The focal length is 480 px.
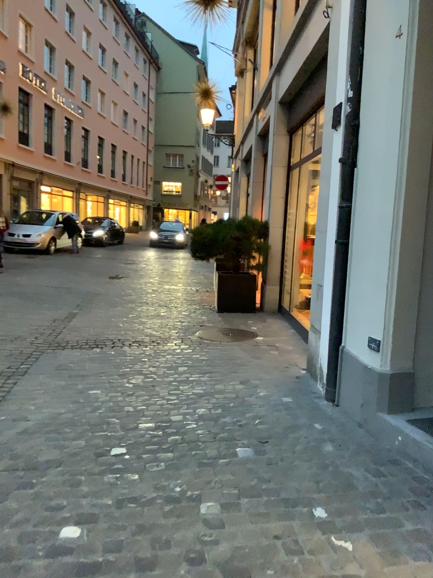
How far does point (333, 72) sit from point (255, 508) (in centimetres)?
329

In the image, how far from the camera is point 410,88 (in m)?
2.66

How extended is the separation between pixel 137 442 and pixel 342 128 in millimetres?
2593

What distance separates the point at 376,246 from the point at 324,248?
960mm

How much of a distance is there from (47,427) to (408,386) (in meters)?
2.25

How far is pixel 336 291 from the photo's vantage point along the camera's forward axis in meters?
3.65

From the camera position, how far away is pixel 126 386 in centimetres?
381

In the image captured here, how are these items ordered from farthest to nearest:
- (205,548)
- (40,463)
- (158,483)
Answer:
(40,463), (158,483), (205,548)

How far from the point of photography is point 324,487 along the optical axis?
235 centimetres

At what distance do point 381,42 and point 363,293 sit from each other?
1.59 meters

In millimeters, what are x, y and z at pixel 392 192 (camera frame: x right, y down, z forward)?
(1023, -525, 2771)

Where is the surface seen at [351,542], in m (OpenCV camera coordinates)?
(0.55, 1.05, 1.94)

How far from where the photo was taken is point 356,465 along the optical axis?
2.58m

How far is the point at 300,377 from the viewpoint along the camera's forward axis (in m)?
4.15

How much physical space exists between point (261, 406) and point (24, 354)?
2.40 metres

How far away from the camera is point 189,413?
3.28m

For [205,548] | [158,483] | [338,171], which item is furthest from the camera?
[338,171]

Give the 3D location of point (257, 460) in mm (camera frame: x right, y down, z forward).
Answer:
(227, 973, 2621)

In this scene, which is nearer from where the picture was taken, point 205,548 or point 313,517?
point 205,548

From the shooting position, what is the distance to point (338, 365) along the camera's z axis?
345 centimetres

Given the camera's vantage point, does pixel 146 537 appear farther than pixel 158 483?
No

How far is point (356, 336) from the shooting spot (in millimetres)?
3236
